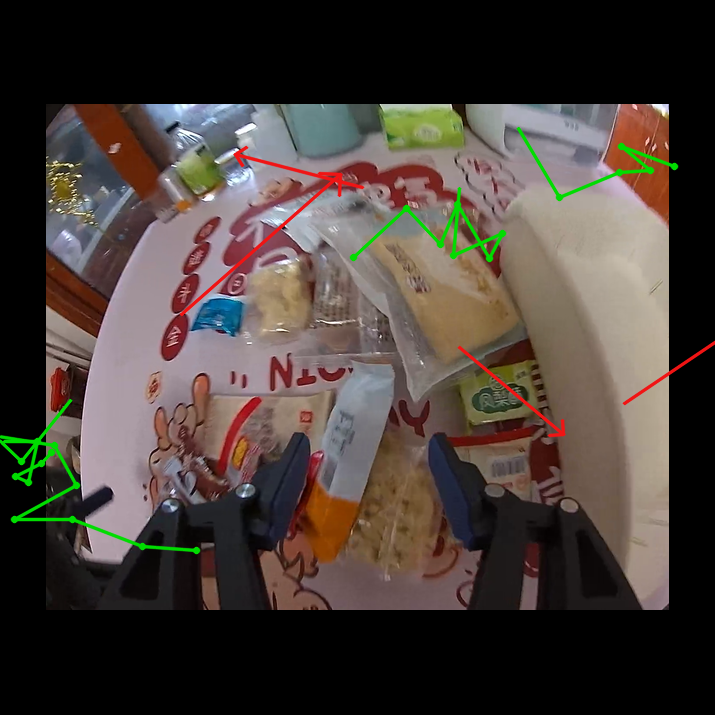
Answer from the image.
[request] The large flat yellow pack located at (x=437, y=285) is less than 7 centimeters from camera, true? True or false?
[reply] False
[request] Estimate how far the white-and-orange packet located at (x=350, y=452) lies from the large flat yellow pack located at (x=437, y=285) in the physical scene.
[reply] 11.3 centimeters
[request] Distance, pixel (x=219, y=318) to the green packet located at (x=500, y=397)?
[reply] 25.5 centimeters
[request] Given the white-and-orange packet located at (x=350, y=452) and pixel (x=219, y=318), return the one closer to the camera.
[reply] The white-and-orange packet located at (x=350, y=452)
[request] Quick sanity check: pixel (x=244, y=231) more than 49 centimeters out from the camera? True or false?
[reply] False
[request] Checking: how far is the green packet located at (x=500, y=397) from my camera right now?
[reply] 16.5 centimeters
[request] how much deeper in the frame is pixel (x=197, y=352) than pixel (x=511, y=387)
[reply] 9.1 centimeters
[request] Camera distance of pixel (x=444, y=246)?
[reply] 17.9 centimeters
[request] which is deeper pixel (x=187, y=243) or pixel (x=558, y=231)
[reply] Pixel (x=187, y=243)
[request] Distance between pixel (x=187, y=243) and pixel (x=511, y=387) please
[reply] 49.1 centimeters
